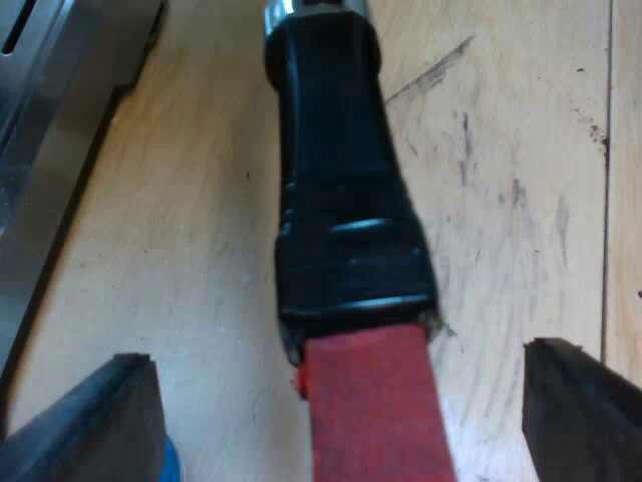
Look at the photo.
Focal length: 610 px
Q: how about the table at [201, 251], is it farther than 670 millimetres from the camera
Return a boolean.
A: false
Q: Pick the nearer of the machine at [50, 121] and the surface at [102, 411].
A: the surface at [102, 411]
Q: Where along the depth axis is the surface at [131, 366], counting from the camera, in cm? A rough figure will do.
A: 11 centimetres
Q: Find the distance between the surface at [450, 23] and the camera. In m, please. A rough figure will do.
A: 0.34 metres
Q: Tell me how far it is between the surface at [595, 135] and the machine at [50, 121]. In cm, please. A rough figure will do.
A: 26 centimetres
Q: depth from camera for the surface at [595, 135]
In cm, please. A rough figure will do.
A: 31 centimetres
